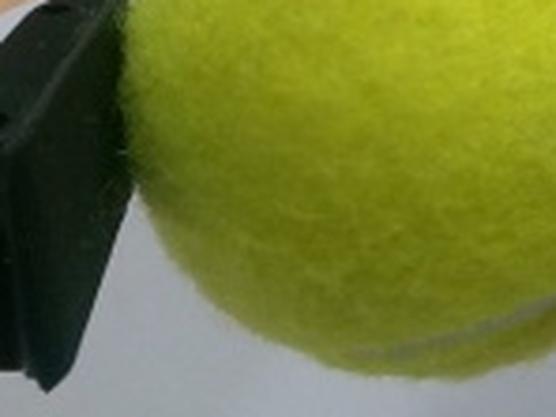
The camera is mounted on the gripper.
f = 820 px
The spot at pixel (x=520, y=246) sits 8.3 cm from the camera.
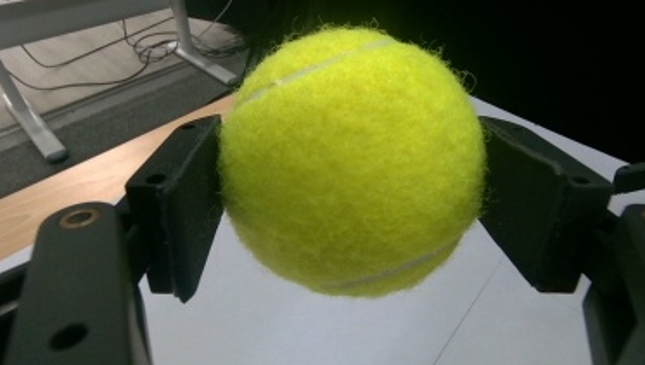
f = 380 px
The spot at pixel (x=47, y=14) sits 138.8 cm from the camera.
